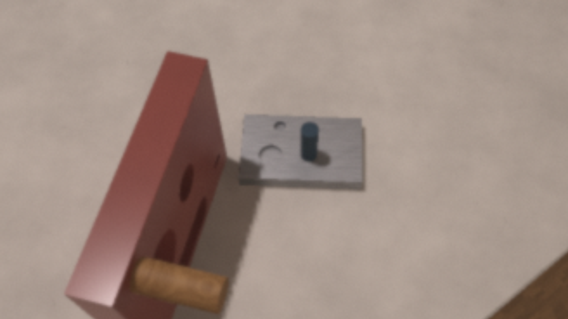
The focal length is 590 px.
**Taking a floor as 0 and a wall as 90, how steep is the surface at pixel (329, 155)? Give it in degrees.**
about 0 deg

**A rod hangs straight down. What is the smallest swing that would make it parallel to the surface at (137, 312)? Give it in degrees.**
about 0 deg

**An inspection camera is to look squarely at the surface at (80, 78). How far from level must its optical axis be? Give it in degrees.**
about 90 deg

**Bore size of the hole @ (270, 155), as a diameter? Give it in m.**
about 0.018 m

